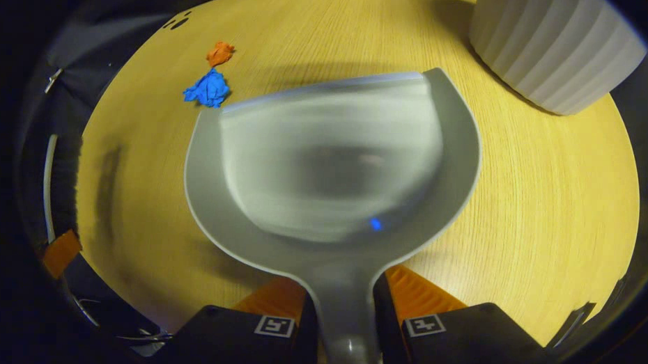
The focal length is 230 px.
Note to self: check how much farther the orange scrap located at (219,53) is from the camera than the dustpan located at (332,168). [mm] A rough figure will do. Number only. 50
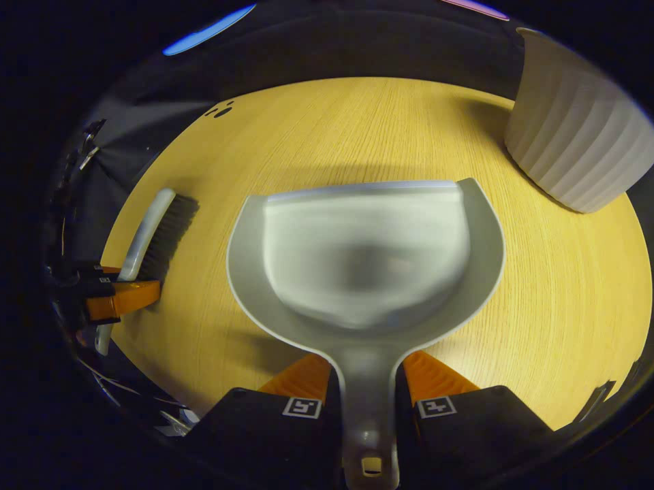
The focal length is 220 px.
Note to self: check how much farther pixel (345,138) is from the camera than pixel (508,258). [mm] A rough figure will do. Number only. 106
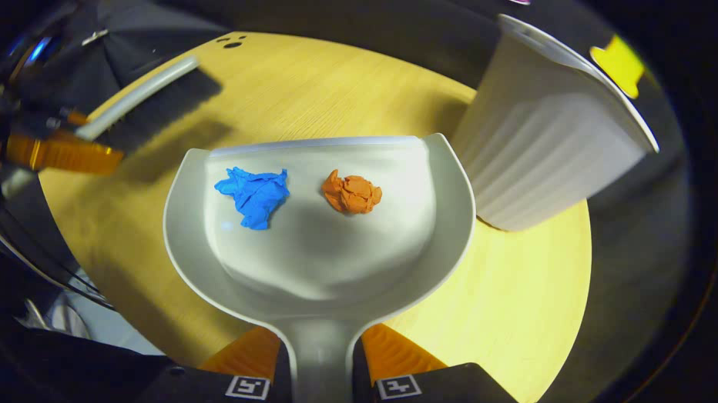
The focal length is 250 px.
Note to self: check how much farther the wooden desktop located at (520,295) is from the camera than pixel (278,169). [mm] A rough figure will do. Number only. 61
